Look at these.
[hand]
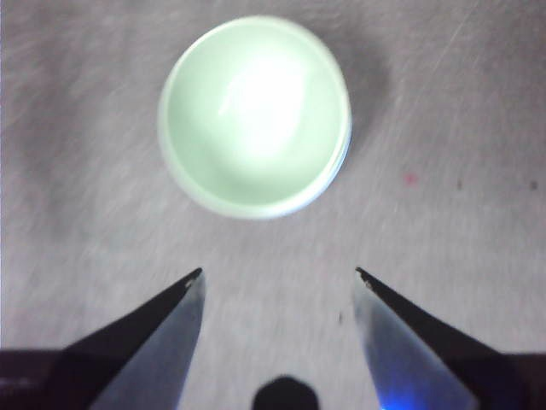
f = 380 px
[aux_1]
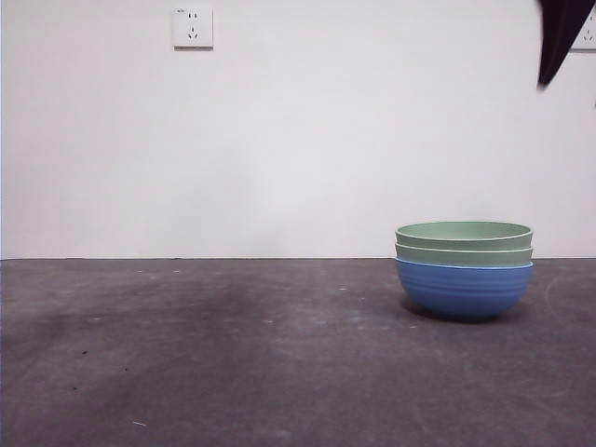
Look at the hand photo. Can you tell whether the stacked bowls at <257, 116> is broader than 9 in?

no

